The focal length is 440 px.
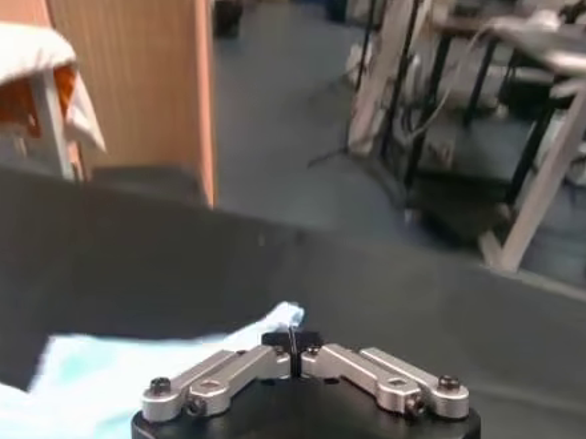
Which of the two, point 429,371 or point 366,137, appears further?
point 366,137

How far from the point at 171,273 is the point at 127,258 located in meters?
0.04

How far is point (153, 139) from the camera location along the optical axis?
190.0 centimetres

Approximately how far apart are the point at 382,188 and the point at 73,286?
203.6 centimetres

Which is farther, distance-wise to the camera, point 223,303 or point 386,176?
point 386,176

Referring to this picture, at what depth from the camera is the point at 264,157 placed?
96.50 inches

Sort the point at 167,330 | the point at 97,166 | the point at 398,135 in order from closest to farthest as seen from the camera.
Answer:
the point at 167,330, the point at 97,166, the point at 398,135

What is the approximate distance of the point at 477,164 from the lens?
2597 mm

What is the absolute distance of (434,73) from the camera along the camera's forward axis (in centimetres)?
189.6

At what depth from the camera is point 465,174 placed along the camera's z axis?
242.6cm

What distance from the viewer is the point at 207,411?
5.57 inches

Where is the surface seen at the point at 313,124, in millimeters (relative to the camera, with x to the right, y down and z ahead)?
(130, -623, 2916)

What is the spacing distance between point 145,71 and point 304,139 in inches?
46.15

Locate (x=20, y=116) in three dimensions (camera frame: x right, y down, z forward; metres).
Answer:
(-0.665, -0.252, 1.035)

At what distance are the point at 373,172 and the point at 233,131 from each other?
910 millimetres

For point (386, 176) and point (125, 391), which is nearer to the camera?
point (125, 391)

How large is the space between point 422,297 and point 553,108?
76.77 inches

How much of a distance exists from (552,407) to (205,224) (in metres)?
0.30

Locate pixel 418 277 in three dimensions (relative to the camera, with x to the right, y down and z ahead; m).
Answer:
(0.105, 0.049, 0.371)

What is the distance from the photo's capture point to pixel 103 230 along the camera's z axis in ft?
1.27

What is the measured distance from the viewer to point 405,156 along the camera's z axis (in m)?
2.27

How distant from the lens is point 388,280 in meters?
0.37

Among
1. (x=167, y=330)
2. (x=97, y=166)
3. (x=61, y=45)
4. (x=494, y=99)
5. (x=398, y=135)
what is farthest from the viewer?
(x=494, y=99)
